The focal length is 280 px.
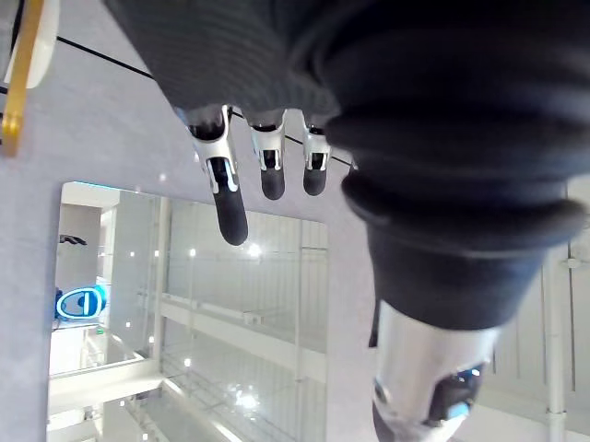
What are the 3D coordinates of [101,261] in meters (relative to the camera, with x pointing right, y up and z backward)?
(-0.305, -0.045, -0.429)

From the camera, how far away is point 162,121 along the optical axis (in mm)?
500

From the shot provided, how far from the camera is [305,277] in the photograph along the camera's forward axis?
74.8cm

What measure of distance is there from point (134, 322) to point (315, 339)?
0.464 meters

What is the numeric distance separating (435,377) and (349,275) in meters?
0.770

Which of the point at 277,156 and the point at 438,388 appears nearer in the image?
the point at 438,388

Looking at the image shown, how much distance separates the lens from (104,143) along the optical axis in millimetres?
436

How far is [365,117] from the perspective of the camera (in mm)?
64

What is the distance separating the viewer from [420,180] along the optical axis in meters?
0.066

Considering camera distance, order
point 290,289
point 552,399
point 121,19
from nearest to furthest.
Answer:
1. point 121,19
2. point 290,289
3. point 552,399

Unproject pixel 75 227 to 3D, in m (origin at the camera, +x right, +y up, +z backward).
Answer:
(-0.327, 0.006, -0.406)

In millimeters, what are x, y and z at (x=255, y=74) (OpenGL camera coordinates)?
(-12, 41, -73)

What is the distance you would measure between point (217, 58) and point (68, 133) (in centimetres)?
47.2

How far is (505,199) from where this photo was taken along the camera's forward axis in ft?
0.212

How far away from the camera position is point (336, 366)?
826 millimetres

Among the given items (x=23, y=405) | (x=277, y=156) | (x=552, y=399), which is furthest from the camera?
(x=552, y=399)

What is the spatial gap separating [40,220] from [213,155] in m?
0.408

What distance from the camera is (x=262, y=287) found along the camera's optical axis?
65.6 centimetres

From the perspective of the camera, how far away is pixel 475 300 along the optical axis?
0.080 metres

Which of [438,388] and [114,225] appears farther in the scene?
[114,225]

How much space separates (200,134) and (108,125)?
1.440 ft

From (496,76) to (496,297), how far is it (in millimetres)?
58
